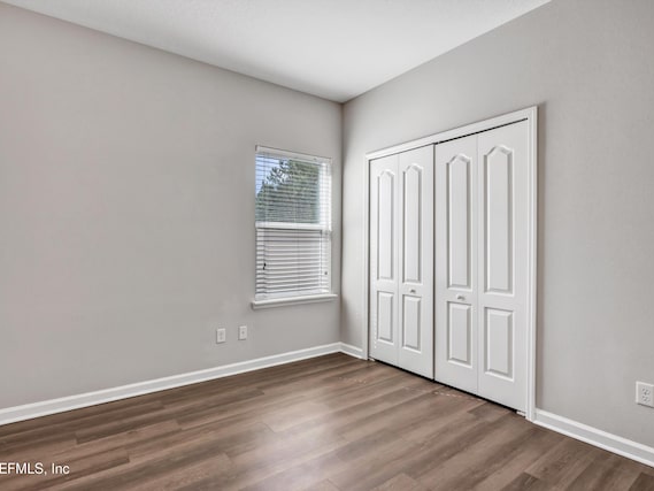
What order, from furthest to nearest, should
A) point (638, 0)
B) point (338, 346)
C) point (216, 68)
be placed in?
point (338, 346) → point (216, 68) → point (638, 0)

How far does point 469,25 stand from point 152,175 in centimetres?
272

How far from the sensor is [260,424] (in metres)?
2.47

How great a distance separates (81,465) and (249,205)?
90.2 inches

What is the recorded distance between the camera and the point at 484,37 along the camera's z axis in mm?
2943

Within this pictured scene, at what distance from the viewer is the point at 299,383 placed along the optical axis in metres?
3.23

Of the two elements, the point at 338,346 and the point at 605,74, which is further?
the point at 338,346

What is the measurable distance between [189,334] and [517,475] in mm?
2530

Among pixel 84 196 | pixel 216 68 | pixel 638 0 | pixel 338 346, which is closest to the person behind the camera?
pixel 638 0

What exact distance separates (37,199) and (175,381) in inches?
68.8

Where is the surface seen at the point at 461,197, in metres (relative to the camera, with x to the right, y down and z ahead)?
(1.10, -0.39, 3.10)

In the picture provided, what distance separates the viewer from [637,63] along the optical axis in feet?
7.28

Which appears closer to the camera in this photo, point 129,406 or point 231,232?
point 129,406

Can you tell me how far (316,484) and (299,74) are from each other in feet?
10.8

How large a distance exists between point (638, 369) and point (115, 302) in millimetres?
3484

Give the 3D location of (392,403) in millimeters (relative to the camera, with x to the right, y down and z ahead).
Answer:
(498, 1210, 2876)

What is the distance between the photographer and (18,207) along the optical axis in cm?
244

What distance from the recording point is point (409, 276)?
11.6ft

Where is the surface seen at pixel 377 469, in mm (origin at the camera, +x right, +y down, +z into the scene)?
(269, 1206, 2010)

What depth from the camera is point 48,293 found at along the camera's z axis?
254 cm

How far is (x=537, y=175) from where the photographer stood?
8.58 feet

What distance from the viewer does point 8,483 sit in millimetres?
1797

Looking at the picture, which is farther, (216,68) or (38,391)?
(216,68)
